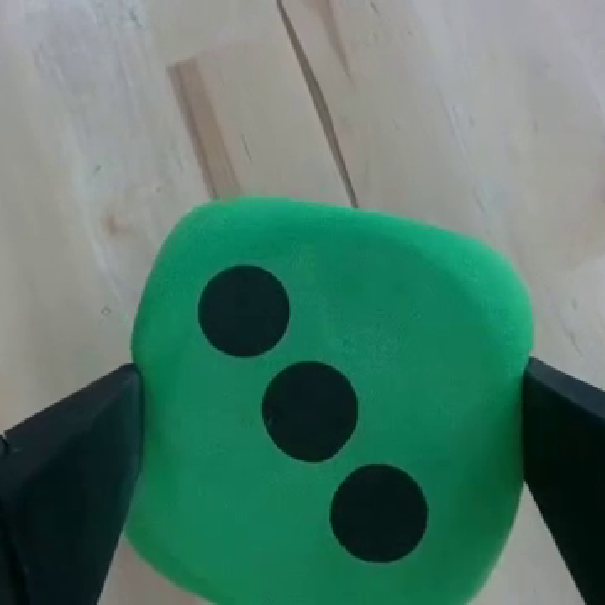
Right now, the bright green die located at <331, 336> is 0.6 inches from the gripper tips.
